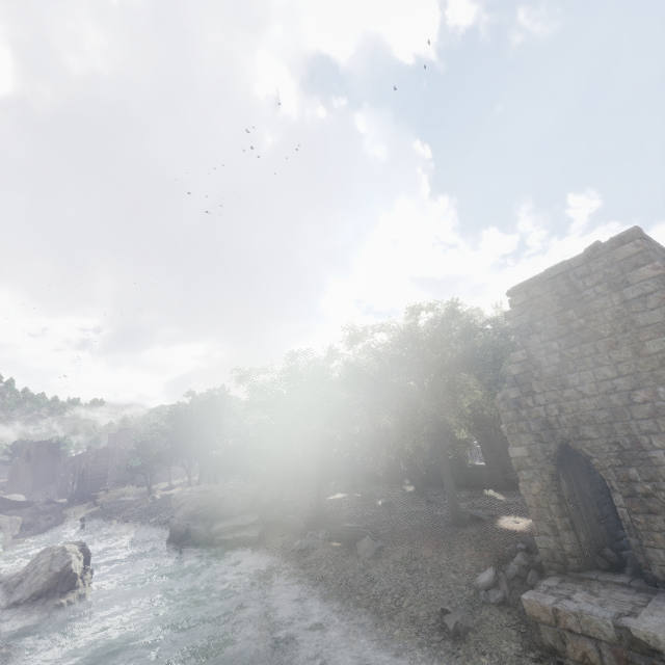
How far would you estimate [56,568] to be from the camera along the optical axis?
17.0 m

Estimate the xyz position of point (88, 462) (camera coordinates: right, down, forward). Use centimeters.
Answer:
(-3840, 2055, 5241)

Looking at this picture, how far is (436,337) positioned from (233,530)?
19413 mm

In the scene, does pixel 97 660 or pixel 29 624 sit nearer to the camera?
pixel 97 660

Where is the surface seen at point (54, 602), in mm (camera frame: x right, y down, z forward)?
(-13120, 12728, 15695)

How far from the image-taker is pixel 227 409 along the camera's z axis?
38.0 metres

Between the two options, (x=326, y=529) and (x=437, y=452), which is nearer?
(x=437, y=452)

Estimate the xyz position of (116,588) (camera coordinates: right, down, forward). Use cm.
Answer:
(-1310, 1556, 2020)

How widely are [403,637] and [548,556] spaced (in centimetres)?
552

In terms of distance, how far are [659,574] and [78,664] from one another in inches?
823

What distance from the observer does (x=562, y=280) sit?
37.8 ft

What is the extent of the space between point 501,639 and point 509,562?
12.3 feet

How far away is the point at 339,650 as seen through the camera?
11055mm

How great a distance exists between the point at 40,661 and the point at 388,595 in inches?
591

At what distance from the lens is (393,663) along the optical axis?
10.0 meters

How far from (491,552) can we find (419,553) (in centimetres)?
318

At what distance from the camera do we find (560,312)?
11500 millimetres

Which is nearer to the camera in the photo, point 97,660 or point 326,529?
point 97,660

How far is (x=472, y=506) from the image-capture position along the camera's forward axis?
2117cm

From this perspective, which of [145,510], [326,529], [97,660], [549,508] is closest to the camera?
[549,508]

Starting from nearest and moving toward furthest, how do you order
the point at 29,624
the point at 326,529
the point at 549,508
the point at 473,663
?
the point at 473,663
the point at 549,508
the point at 29,624
the point at 326,529

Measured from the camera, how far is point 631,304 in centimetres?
992

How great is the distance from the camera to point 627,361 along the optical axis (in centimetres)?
991
